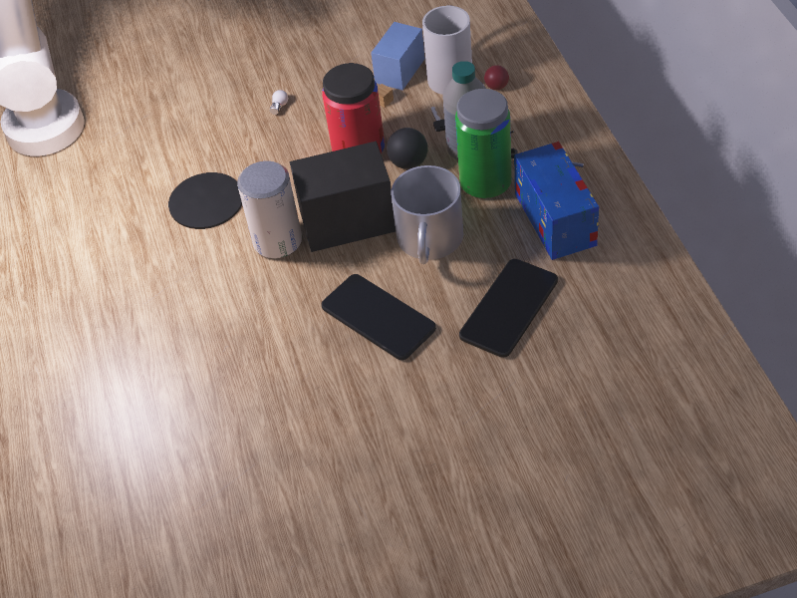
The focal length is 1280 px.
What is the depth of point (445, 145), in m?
1.798
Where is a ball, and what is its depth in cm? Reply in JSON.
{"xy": [496, 77], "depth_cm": 183.3}
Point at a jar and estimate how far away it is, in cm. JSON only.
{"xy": [352, 107], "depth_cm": 170.0}
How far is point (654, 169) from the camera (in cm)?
217.6
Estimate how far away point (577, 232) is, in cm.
162.3
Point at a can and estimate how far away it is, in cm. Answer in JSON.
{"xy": [270, 209], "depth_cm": 161.4}
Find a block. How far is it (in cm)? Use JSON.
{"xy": [398, 55], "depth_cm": 183.9}
